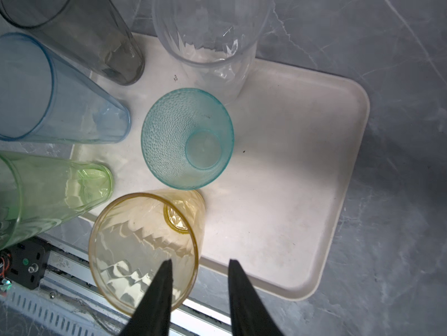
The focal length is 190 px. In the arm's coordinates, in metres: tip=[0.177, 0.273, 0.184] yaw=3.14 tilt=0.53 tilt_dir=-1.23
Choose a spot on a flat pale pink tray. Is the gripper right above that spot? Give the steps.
Flat pale pink tray: pixel (296, 174)
Going straight down, the gripper lands at: (220, 205)
Gap right in the picture ≈ 0.099 m
Gap up in the picture ≈ 0.039 m
Picture right, in the arm's axes = (cos(yaw), sin(yaw)) = (cos(3.14), sin(3.14)) = (-1.000, 0.002)
Picture up, in the arm's axes = (-sin(yaw), cos(yaw)) = (-0.002, -1.000)
Move = gap right × picture right + gap up × picture up = 0.099 × (-1.000, 0.002) + 0.039 × (-0.002, -1.000) = (-0.099, -0.039) m
New position = tip + move = (0.177, 0.273) + (-0.099, -0.039) = (0.078, 0.234) m
Length of the move = √((-0.099)² + (-0.039)²) = 0.106 m
Lined up (within 0.02 m)? 0.106 ≥ 0.02, so no
